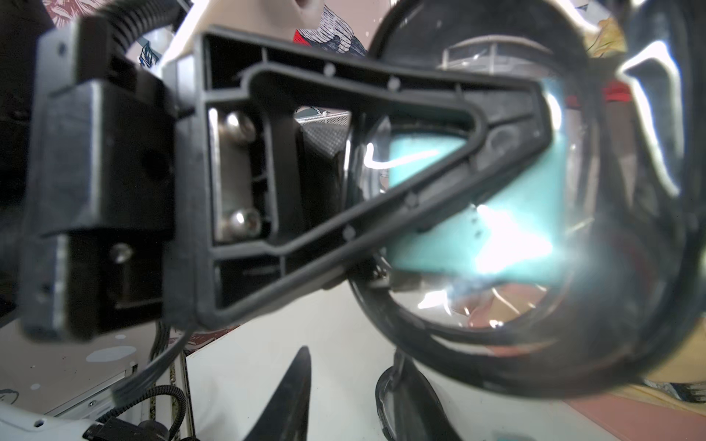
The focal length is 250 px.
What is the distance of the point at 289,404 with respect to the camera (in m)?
0.067

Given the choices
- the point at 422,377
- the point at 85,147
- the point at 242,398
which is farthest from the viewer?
the point at 242,398

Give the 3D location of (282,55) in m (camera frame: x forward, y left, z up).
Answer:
(0.059, 0.016, 0.036)

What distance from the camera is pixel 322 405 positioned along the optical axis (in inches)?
14.35

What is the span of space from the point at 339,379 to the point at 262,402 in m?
0.121

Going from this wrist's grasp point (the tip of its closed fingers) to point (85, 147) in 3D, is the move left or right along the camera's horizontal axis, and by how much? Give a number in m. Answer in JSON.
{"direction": "left", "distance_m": 0.050}

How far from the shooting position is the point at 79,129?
0.154ft

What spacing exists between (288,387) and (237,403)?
41.8cm

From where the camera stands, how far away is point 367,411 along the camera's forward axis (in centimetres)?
34.8

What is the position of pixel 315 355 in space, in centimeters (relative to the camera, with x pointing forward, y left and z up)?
(44.2, 6.2, -23.0)

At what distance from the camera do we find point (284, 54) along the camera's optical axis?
0.059 metres

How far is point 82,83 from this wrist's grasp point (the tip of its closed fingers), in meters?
0.104

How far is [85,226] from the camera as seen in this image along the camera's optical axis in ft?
0.147

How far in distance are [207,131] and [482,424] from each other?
418 mm

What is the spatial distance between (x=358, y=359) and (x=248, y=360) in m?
0.205

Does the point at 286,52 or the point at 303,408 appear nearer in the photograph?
the point at 286,52

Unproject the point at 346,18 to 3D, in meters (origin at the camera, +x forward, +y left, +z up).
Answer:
(0.607, 0.010, 0.456)

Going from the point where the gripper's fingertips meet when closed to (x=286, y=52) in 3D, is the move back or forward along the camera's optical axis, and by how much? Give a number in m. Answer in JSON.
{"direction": "back", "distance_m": 0.037}

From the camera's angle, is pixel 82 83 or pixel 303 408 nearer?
pixel 82 83

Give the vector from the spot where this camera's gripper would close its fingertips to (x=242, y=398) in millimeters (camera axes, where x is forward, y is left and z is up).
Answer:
(297, 173, -217)

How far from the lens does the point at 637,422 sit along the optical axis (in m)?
0.288

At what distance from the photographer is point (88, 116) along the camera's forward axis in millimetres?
47

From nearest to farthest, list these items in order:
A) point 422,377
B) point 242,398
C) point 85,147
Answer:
point 85,147 → point 422,377 → point 242,398

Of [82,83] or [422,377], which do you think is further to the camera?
[422,377]

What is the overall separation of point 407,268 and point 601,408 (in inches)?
17.16

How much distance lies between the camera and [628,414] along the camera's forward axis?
296mm

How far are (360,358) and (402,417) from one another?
37.9cm
